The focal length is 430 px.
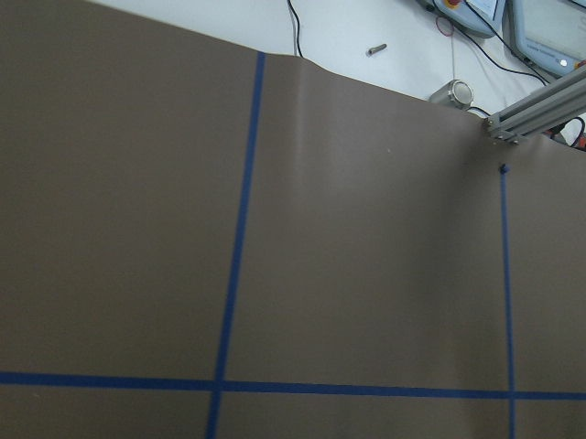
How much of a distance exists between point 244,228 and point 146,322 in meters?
0.14

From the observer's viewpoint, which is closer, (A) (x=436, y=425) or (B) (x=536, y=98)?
(A) (x=436, y=425)

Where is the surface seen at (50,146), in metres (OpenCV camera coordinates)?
(-0.237, -0.074, 0.416)

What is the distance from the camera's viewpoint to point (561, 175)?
70.5 cm

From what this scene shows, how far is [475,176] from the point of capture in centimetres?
62.8

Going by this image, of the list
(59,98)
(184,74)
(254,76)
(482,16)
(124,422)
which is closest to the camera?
(124,422)

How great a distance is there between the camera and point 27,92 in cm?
41.9

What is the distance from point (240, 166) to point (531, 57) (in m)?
0.72

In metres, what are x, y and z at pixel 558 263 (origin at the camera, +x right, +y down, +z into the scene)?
(0.411, 0.065, 0.657)

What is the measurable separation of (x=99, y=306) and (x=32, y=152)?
16.2 centimetres

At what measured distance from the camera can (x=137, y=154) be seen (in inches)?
17.57

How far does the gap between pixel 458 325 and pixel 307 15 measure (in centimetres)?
53.6

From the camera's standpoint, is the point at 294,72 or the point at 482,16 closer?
the point at 294,72

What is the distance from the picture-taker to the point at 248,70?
51.9 centimetres

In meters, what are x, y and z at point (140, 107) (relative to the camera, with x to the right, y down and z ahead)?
(-0.165, -0.124, 0.459)

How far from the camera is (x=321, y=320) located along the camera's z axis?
48.6cm

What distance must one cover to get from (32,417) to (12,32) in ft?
1.21

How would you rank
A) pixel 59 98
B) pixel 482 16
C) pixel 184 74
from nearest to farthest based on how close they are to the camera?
pixel 59 98 → pixel 184 74 → pixel 482 16

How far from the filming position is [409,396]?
508 millimetres

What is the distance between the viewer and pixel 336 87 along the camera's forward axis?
0.56 meters

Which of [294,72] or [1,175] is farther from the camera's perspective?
[294,72]

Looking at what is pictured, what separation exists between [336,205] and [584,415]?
1.589ft

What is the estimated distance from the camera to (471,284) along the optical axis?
0.58 m
